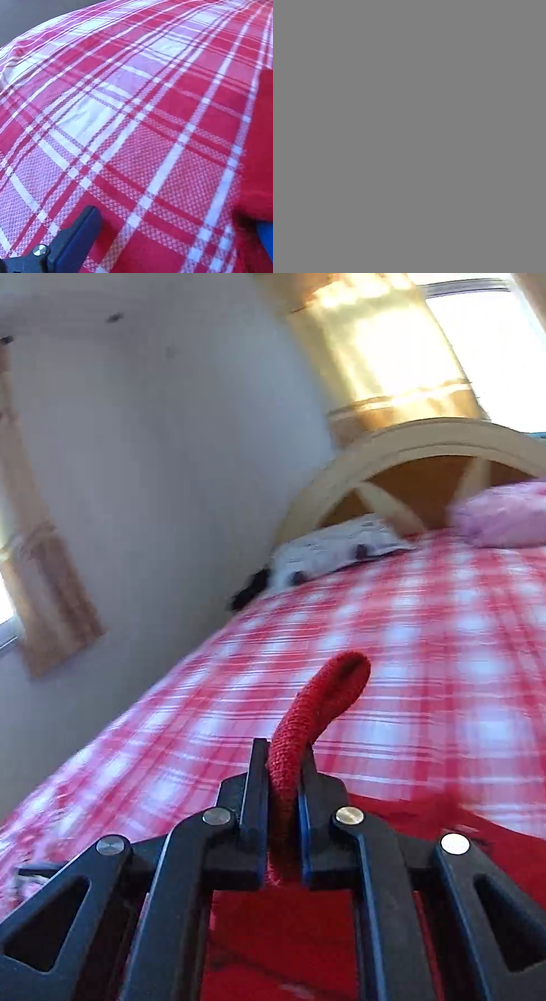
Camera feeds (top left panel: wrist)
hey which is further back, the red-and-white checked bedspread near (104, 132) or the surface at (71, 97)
The surface at (71, 97)
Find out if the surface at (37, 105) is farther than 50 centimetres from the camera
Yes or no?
No
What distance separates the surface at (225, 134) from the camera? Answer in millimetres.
160 millimetres
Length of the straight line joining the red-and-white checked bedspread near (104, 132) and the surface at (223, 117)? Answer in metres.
0.108 metres
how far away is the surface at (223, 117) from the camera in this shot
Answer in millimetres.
173 millimetres
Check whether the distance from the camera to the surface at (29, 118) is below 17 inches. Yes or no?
Yes
